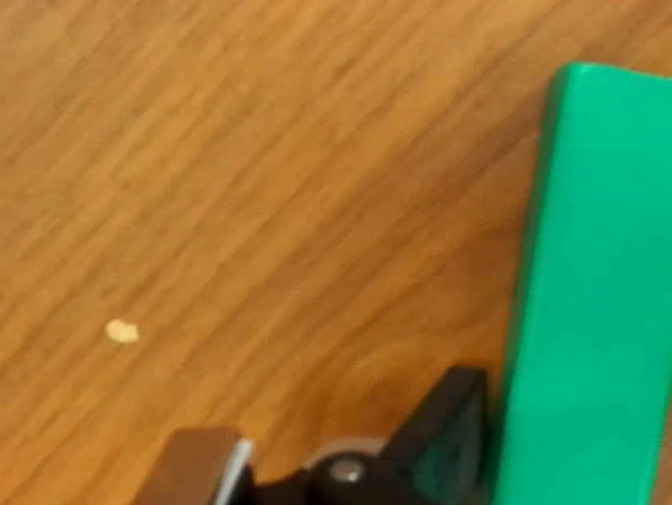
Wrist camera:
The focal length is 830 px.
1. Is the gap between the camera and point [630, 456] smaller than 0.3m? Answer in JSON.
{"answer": true}
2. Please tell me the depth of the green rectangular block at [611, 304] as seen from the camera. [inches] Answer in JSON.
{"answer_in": 5.9}
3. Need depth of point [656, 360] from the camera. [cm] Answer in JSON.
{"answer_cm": 15.0}
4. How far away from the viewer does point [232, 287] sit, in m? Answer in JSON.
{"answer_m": 0.175}
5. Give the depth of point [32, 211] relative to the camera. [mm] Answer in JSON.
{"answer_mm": 176}
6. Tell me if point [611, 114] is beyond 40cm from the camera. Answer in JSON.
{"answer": false}
